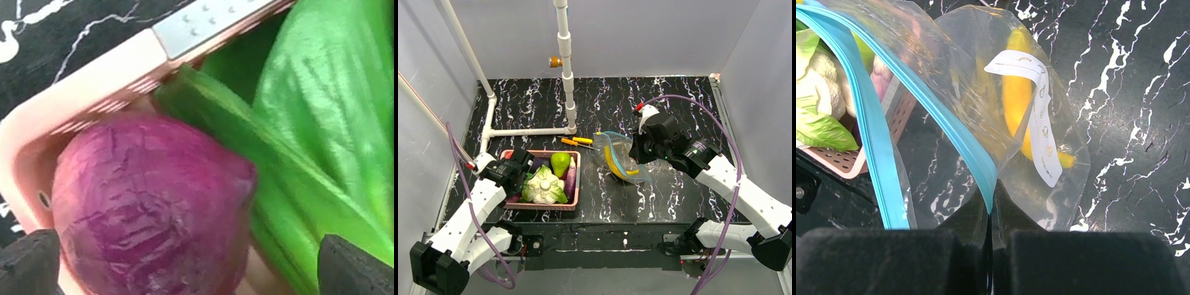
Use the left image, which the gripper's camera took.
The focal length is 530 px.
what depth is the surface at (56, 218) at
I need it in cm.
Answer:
15.6
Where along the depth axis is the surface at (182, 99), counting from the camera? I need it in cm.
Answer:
18.3
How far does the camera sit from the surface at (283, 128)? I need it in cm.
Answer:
17.0
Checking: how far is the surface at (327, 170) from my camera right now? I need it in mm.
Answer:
174
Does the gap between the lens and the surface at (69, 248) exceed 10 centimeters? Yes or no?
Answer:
Yes.
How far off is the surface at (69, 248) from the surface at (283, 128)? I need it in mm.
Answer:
76
